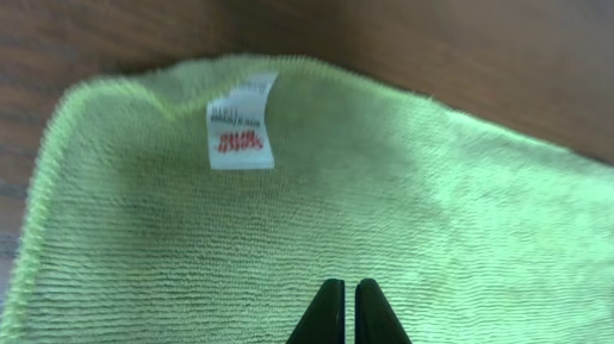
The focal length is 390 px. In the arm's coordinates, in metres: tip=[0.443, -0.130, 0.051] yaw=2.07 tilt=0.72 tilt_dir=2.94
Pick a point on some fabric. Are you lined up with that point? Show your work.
Fabric: at (181, 254)
Where the gripper would land, going straight down: (276, 264)
Gap right in the image ~ -0.031 m
Gap up in the image ~ 0.006 m
Image right, in the arm's axes = (cos(yaw), sin(yaw)) = (cos(2.07), sin(2.07)) = (-0.479, 0.878)
Image up, in the arm's axes = (-sin(yaw), cos(yaw)) = (-0.878, -0.479)
Move = gap right * image right + gap up * image up = -0.031 * (-0.479, 0.878) + 0.006 * (-0.878, -0.479) = (0.010, -0.030) m
Target = tip + move = (0.443, -0.130) + (0.010, -0.030) = (0.453, -0.160) m
Length of the move = sqrt(0.010**2 + (-0.030)**2) = 0.032 m
Lined up (within 0.02 m)? 0.032 >= 0.02, so no
